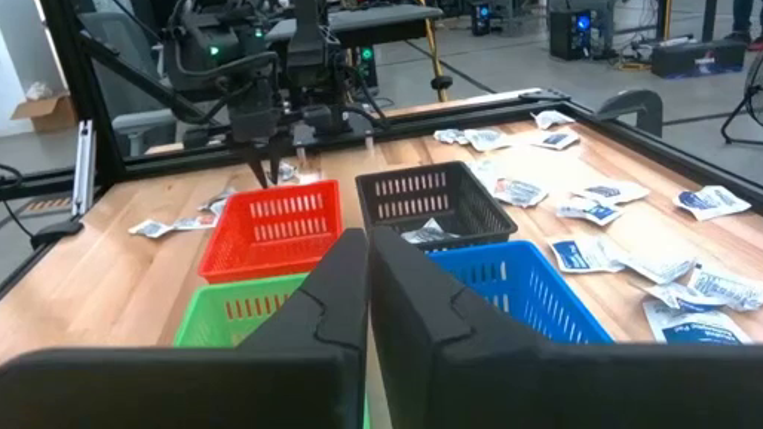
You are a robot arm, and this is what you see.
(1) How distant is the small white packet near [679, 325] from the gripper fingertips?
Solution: about 31.2 centimetres
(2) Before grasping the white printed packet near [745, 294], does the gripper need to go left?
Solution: no
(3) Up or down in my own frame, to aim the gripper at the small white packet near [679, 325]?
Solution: down
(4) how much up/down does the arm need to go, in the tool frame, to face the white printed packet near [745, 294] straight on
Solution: down by 14.5 centimetres
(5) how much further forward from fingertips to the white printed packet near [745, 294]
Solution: about 18.3 centimetres
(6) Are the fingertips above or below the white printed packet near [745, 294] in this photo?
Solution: above
